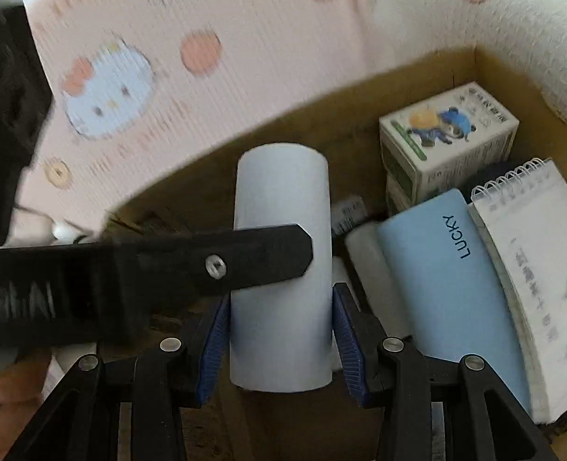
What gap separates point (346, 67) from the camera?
11.56 inches

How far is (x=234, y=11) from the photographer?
0.850ft

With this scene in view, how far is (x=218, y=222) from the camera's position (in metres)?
0.212

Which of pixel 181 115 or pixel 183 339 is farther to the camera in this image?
pixel 181 115

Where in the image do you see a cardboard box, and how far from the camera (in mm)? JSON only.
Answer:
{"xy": [431, 62], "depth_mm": 152}

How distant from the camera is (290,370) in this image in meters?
0.105

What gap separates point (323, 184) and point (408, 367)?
0.262 ft

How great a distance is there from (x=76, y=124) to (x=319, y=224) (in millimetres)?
455

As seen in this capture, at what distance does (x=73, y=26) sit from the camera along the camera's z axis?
23.1 cm

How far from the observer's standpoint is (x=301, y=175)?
0.113m

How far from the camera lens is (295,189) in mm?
111

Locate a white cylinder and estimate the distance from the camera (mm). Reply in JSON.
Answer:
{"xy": [282, 199], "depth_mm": 110}

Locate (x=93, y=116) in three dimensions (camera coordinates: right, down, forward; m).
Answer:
(-0.298, -0.173, 0.349)

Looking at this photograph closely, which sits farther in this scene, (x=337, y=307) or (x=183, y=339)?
(x=337, y=307)

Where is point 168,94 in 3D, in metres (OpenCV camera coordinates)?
(-0.158, -0.184, 0.338)

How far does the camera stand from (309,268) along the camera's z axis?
0.107 metres

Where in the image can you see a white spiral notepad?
(556, 273)

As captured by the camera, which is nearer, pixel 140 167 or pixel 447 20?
pixel 447 20

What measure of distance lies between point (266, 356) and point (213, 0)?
0.355 meters

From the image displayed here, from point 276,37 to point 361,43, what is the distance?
0.100 m
